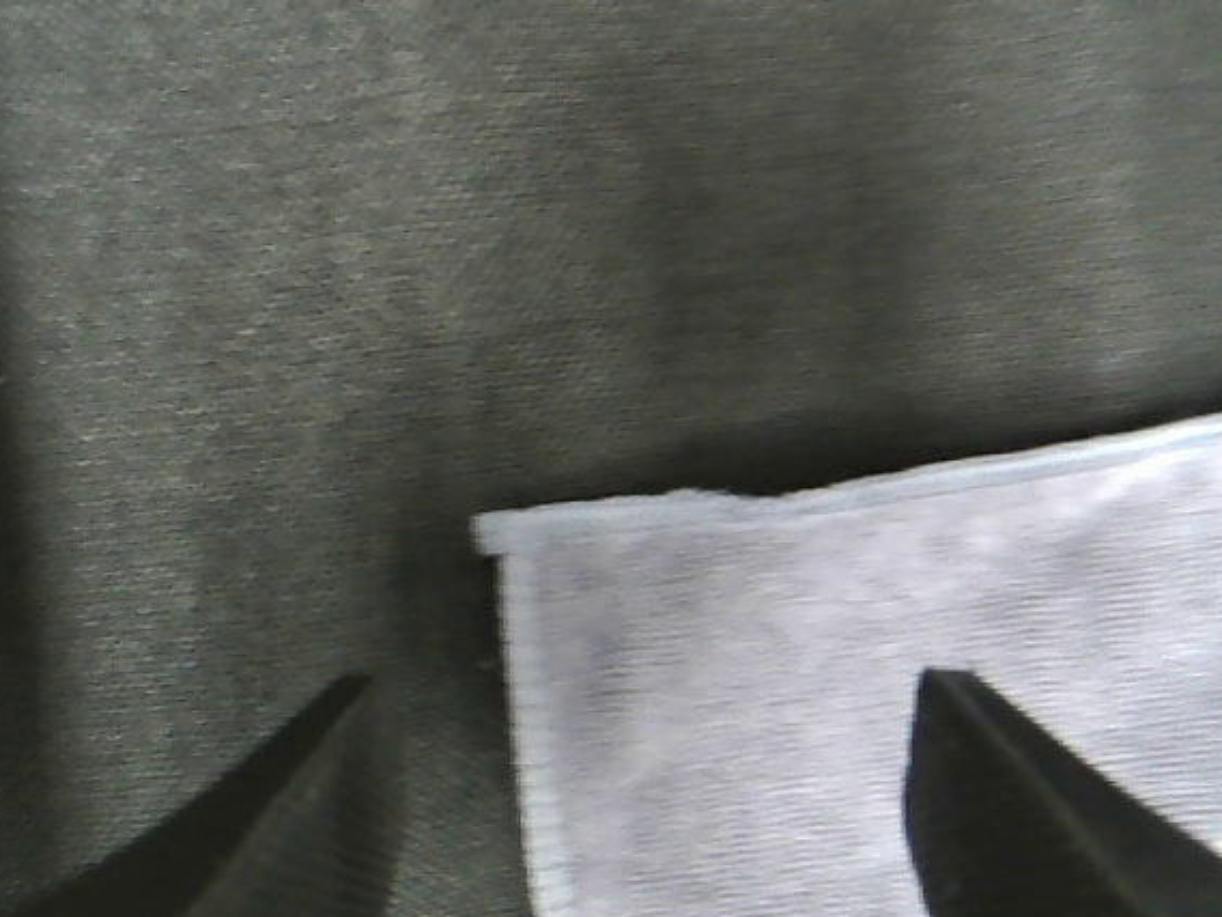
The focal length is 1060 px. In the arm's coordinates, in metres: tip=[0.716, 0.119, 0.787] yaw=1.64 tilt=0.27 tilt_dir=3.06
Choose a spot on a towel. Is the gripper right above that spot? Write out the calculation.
Towel: at (715, 651)
Going straight down, the gripper lands at: (630, 626)
Gap right in the picture ≈ 0.015 m
Gap up in the picture ≈ -0.004 m
Picture right, in the arm's axes = (cos(yaw), sin(yaw)) = (cos(1.64), sin(1.64)) = (-0.069, 0.998)
Picture up, in the arm's axes = (-sin(yaw), cos(yaw)) = (-0.998, -0.069)
Move = gap right × picture right + gap up × picture up = 0.015 × (-0.069, 0.998) + (-0.004) × (-0.998, -0.069) = (0.003, 0.015) m
New position = tip + move = (0.716, 0.119) + (0.003, 0.015) = (0.719, 0.134) m
Length of the move = √(0.003² + 0.015²) = 0.015 m
Lined up (within 0.02 m)? 0.015 < 0.02, so yes
